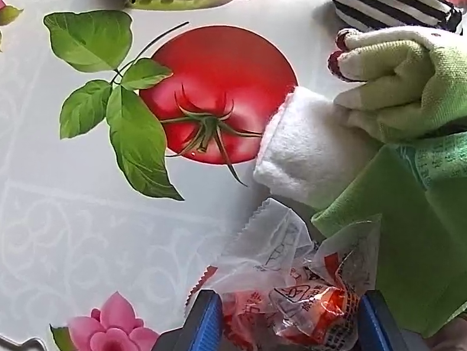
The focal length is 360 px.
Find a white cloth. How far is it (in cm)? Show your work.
Position in the image: (310, 156)
Opposite edges: (269, 122), (350, 182)
Span in pixels = sqrt((350 - 269)^2 + (182 - 122)^2) = 101 px
Physical span: about 3.6 cm
Depth = focal length * physical span / span in pixels = 360 * 3.6 / 101 = 12.8 cm
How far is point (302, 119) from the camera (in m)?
0.128
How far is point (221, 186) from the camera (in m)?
0.141
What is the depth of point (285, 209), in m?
0.122
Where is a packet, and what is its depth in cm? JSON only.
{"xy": [287, 290], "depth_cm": 11.3}
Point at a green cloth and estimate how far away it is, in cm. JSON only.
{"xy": [458, 204], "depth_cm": 11.3}
